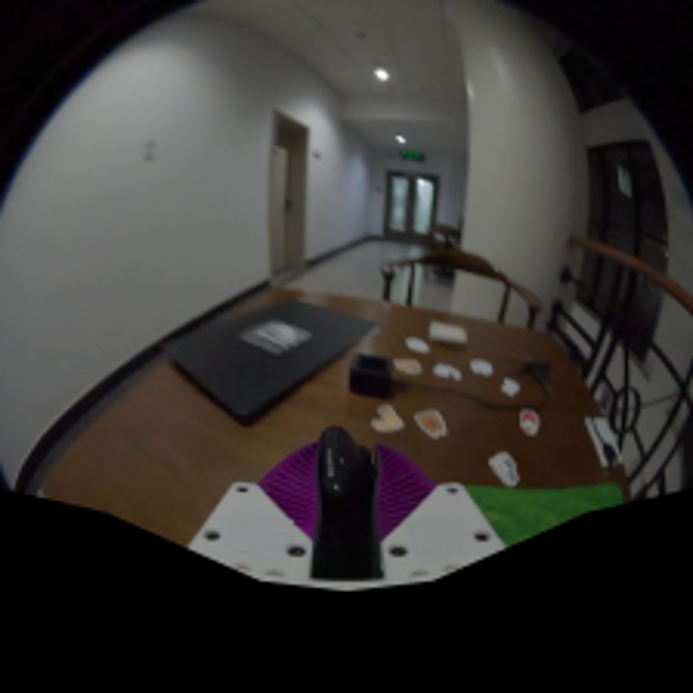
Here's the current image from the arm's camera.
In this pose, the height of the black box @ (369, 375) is 3.3 centimetres.
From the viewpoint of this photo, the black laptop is 34.6 centimetres away.
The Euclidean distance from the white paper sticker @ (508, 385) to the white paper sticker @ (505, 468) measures 16.6 centimetres.
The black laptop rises 1.6 centimetres from the work surface.
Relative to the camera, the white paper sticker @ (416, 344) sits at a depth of 44.5 centimetres.
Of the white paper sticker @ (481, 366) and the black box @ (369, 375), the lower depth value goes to the black box.
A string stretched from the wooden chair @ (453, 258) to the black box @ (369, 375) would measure 101.4 centimetres.
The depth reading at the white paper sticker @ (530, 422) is 28.0 centimetres.
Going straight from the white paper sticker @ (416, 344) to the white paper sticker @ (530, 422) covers 22.8 centimetres.
